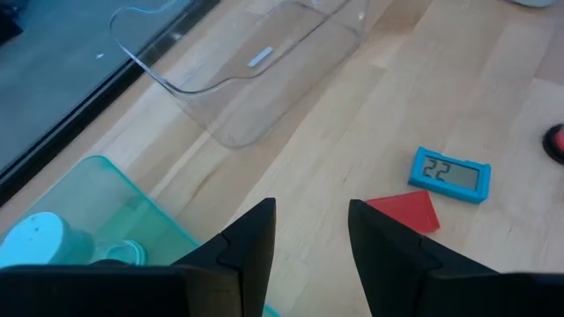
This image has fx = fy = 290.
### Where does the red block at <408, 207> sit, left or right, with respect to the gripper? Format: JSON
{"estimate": "right"}

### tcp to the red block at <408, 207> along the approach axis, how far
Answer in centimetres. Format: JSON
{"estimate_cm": 12.0}

